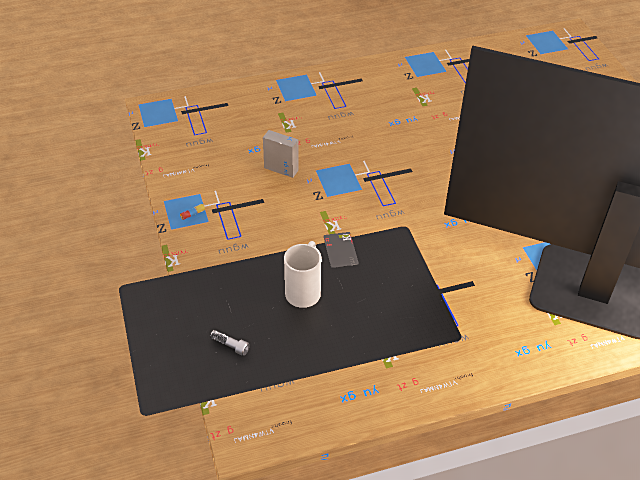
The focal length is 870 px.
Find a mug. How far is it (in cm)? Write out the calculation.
Position in the image: (302, 282)
Endpoints: (302, 244), (302, 307)
Apparent span = 307 - 244 = 63 px
True span: about 11.6 cm
Distance = focal length * true span / apparent span = 870 * 11.6 / 63 = 160.2 cm
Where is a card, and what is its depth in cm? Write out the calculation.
Position in the image: (340, 249)
Endpoints: (328, 253), (353, 246)
Apparent span = sqrt((353 - 328)^2 + (253 - 246)^2) = 26 px
True span: about 5.1 cm
Distance = focal length * true span / apparent span = 870 * 5.1 / 26 = 170.7 cm
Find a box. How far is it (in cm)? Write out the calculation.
Position in the image: (280, 153)
Endpoints: (263, 148), (298, 159)
Apparent span = sqrt((298 - 263)^2 + (159 - 148)^2) = 37 px
True span: about 7.6 cm
Distance = focal length * true span / apparent span = 870 * 7.6 / 37 = 178.7 cm
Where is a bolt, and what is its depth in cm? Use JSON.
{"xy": [231, 342], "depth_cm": 151.6}
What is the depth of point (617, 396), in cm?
241.9
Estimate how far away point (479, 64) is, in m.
1.36
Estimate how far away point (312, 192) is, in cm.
179.6
